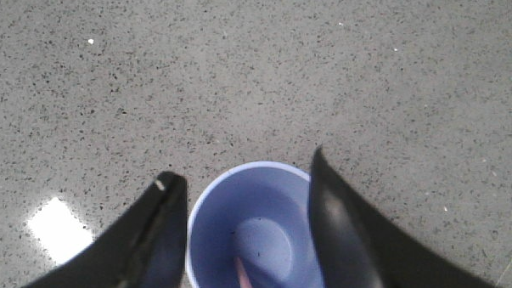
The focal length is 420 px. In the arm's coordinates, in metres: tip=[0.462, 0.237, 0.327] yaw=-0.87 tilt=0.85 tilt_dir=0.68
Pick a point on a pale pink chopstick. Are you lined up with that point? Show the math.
Pale pink chopstick: pixel (239, 266)
Going straight down, the gripper lands at: (243, 265)
Offset right in the picture: about -0.003 m
Offset up in the picture: about 0.000 m
Picture right, in the arm's axes = (cos(yaw), sin(yaw)) = (cos(-0.87), sin(-0.87)) = (0.645, -0.764)
Picture up, in the arm's axes = (-sin(yaw), cos(yaw)) = (0.764, 0.645)
Move = offset right * picture right + offset up * picture up = -0.003 * (0.645, -0.764) + 0.000 * (0.764, 0.645) = (-0.002, 0.002) m
Target = tip + move = (0.462, 0.237) + (-0.002, 0.002) = (0.460, 0.239) m
Length of the move = sqrt((-0.002)^2 + 0.002^2) = 0.003 m
Lined up (within 0.02 m)? 0.003 < 0.02, so yes
